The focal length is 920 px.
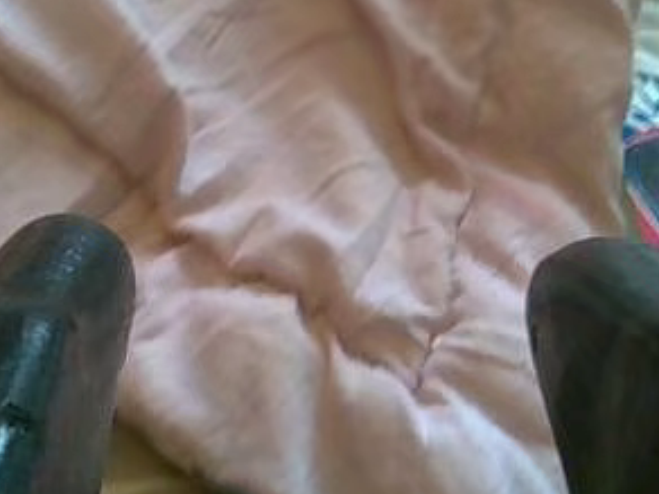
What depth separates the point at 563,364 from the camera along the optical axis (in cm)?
9.6

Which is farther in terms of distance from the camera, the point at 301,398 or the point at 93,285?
the point at 301,398

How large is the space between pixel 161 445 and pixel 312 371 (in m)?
0.038

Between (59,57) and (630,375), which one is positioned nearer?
(630,375)

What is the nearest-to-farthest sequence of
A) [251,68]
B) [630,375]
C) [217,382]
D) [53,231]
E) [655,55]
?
[630,375] < [53,231] < [217,382] < [251,68] < [655,55]

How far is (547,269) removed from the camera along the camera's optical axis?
0.335 ft

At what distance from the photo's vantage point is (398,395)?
0.694 ft

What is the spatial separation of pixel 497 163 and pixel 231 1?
0.092m

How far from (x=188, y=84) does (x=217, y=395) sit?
8.9 cm

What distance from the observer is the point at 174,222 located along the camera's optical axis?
0.226 m

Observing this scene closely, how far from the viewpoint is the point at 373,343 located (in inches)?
8.64

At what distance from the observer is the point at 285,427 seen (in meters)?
0.205

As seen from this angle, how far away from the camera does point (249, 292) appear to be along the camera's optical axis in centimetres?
22.2

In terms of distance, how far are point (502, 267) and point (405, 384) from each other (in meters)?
0.046

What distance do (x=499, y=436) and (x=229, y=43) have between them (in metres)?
0.131

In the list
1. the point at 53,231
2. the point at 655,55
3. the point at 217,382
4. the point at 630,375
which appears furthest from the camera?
the point at 655,55

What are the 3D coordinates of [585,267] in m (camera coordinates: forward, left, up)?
(0.094, -0.026, -0.002)

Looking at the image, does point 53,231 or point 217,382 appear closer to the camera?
point 53,231

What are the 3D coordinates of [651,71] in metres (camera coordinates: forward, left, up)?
(0.366, -0.126, 0.070)

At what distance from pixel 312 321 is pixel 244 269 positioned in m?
0.021

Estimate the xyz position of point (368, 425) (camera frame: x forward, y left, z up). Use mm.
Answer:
(207, -8, -40)

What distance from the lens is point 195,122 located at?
240mm

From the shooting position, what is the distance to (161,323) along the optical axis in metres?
0.213
